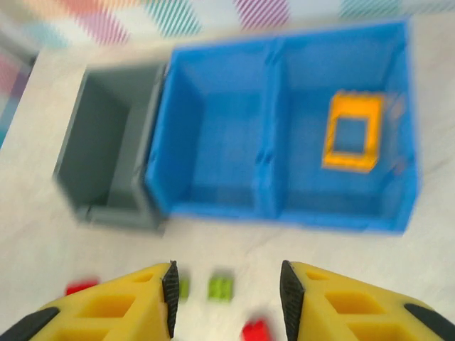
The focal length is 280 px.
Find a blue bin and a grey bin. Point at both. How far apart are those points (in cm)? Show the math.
Blue bin: at (236, 150), depth ~ 45.2 cm
Grey bin: at (102, 161), depth ~ 48.2 cm
Difference across the image ~ 23.2 cm
Depth difference = 48.2 - 45.2 = 3.0 cm
Straight-line distance = sqrt(difference across the image**2 + depth difference**2) = sqrt(23.2**2 + 3.0**2) = 23.4 cm
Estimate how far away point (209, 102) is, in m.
0.494
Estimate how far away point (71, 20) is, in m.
0.594
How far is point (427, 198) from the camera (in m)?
0.353
